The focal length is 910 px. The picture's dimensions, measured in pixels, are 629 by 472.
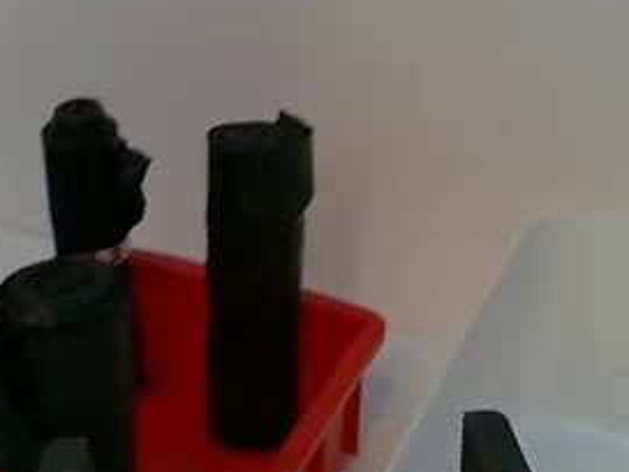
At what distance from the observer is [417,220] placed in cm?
53.1

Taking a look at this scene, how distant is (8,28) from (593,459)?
17.08 inches

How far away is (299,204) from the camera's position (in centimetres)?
40.6

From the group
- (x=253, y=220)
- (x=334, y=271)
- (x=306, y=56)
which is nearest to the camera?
(x=253, y=220)

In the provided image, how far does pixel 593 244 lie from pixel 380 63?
5.73 inches

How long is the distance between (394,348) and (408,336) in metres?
0.015

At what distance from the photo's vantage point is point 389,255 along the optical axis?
0.549 meters

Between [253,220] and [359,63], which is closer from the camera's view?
[253,220]

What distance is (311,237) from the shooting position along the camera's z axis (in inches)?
22.22

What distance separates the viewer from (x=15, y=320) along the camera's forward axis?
0.874 ft

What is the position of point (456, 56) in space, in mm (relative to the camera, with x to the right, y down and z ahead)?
(74, -94, 477)

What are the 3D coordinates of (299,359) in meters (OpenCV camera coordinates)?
(-0.008, 0.059, 0.449)

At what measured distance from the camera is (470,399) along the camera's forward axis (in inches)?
14.86

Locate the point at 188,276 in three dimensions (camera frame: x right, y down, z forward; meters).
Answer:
(-0.066, 0.021, 0.476)

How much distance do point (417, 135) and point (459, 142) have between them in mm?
23

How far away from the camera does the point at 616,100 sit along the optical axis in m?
0.457

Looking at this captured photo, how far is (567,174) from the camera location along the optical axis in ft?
1.589

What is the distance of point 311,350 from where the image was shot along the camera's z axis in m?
0.457

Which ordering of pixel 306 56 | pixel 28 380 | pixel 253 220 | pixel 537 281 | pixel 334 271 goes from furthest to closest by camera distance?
pixel 334 271
pixel 306 56
pixel 537 281
pixel 253 220
pixel 28 380

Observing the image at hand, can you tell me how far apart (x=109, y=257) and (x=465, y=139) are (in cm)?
20.0

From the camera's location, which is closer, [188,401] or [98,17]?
[188,401]

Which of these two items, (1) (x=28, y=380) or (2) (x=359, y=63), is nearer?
(1) (x=28, y=380)

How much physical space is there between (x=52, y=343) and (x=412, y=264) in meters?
0.310
